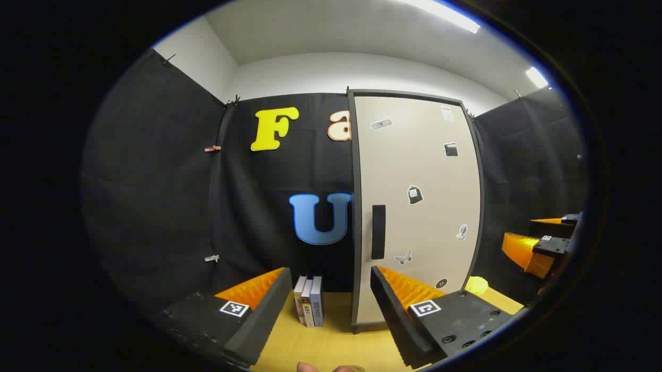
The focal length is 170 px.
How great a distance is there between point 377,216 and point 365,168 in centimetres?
13.3

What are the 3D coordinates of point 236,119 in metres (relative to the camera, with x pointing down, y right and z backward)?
(-0.494, -0.611, -0.901)

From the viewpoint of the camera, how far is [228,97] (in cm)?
93.3

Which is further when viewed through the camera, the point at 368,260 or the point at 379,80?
the point at 379,80

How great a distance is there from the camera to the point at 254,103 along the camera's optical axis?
3.035 ft

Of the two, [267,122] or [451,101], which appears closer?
[451,101]

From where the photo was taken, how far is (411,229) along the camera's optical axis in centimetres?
35.9

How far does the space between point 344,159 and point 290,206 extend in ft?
1.348

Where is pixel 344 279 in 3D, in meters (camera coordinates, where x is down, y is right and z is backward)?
(0.601, 0.076, -0.819)

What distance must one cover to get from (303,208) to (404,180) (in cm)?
59.5

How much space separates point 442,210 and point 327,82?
1.123 meters

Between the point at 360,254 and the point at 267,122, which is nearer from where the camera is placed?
the point at 360,254

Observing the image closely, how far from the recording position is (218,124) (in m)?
0.863

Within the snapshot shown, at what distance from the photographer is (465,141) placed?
0.358m

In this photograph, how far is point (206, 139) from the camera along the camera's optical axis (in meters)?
0.765

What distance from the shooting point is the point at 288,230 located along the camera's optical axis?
2.810 ft

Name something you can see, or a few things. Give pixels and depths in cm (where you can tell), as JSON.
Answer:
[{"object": "door", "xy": [416, 208], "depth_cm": 36.3}, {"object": "tabletop", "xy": [331, 345]}]

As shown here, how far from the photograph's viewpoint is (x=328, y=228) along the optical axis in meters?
0.848
